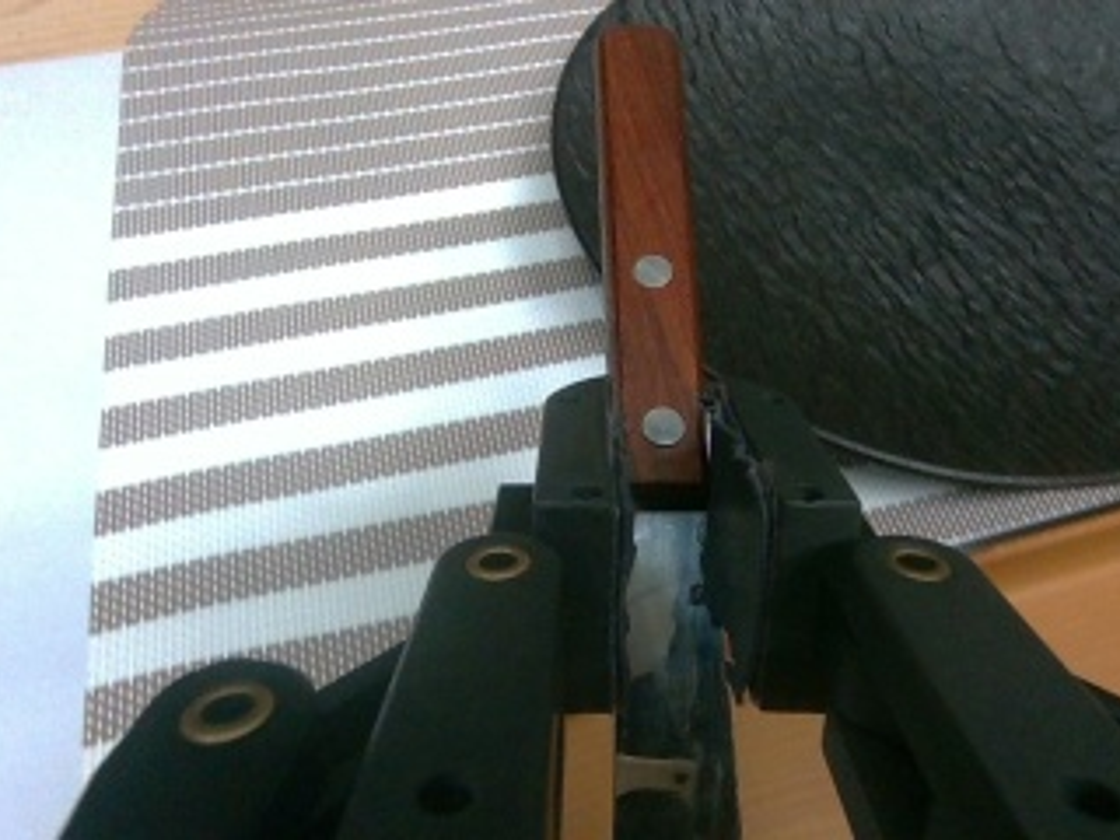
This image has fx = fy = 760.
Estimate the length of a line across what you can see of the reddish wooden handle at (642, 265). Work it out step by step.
Physical size ≈ 1.2 cm
Endpoints: (603, 269), (694, 262)
Size in pixels = √((694 - 603)² + (269 - 262)²) = 91 px
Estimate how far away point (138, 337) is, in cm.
19.7
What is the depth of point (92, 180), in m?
0.225
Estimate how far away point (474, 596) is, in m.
0.067
